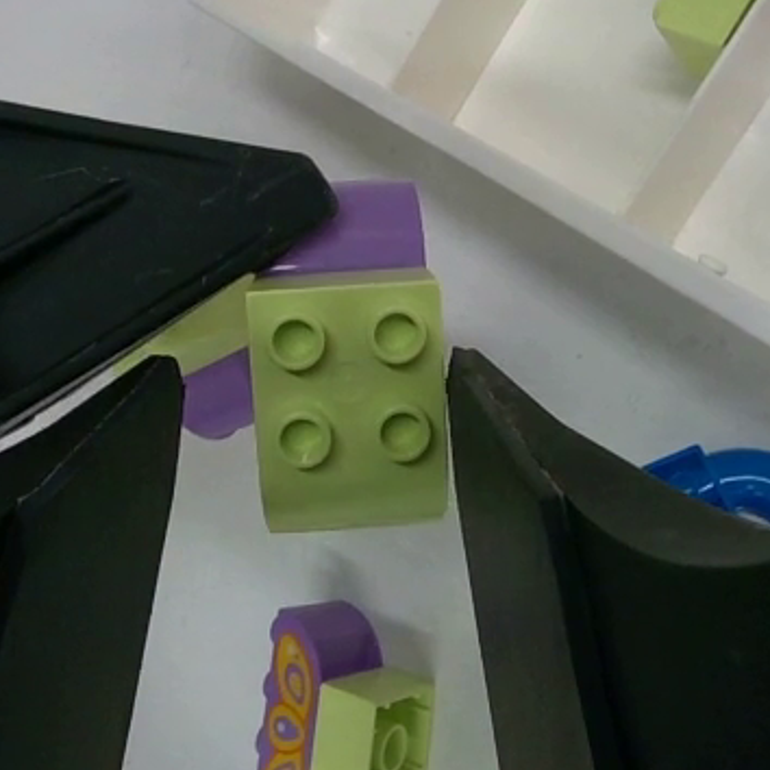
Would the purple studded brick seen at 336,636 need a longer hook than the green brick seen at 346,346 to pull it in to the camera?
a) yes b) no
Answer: a
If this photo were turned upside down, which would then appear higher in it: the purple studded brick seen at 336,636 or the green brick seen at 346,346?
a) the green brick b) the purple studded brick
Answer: b
